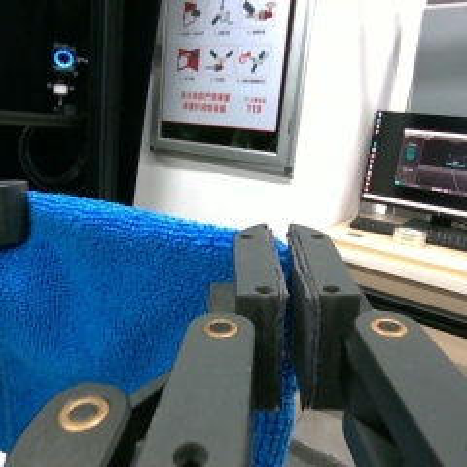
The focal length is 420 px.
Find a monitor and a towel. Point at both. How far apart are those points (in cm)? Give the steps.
Monitor: at (458, 168), depth ≈ 150.2 cm
Towel: at (90, 294), depth ≈ 16.6 cm
Gap across the image ≈ 87.4 cm
Depth gap = 150.2 - 16.6 = 133.6 cm
Total distance = sqrt(gap across the image^2 + depth gap^2) = sqrt(87.4^2 + 133.6^2) = 159.6 cm
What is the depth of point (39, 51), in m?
1.332
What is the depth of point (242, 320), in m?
0.074
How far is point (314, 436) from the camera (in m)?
1.531
